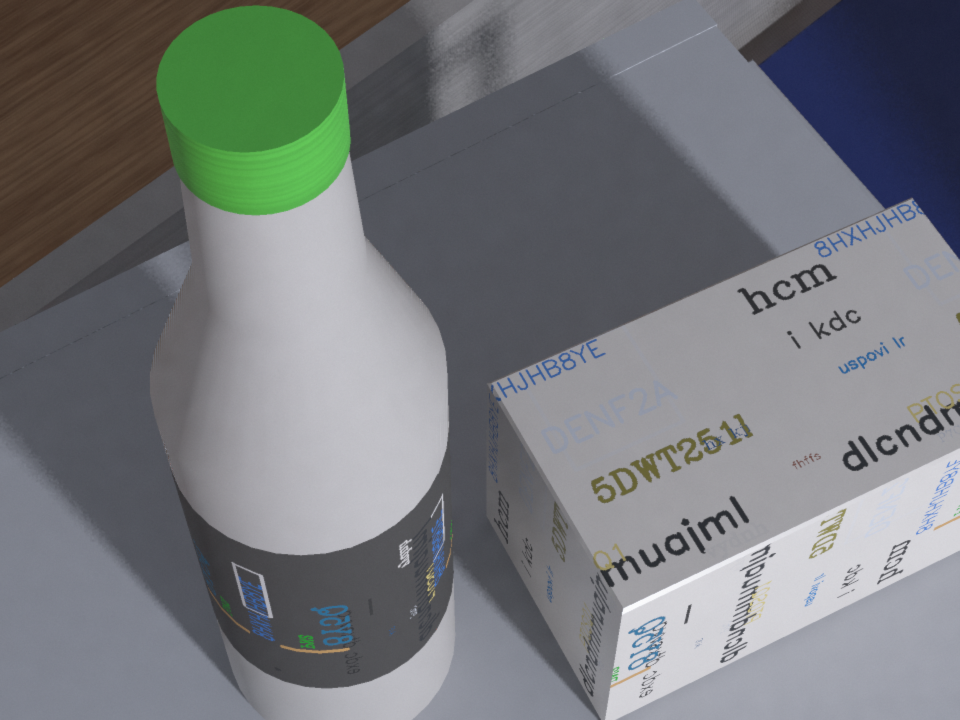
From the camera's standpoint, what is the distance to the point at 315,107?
0.300 metres

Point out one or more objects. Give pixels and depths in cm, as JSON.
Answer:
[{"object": "bottle", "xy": [300, 387], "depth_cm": 34.9}]

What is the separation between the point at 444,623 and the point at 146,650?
0.087m

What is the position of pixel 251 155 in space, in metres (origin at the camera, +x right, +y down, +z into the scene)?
(-0.036, -0.032, 0.296)

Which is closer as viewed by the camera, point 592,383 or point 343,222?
point 343,222

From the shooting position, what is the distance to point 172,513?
1.705 ft

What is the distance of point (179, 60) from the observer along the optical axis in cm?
30.4

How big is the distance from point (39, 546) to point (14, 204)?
1674 mm

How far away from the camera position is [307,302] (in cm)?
33.4

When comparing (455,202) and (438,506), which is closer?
(438,506)

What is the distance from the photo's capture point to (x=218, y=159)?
0.298m

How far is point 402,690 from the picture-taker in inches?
18.44

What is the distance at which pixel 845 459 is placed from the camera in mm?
445

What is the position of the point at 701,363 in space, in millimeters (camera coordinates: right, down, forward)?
(54, 1, 458)

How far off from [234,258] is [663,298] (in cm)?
25.2

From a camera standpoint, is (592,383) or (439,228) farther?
(439,228)

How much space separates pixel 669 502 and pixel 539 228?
5.91 inches

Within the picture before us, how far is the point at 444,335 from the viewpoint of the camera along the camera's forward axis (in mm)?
549
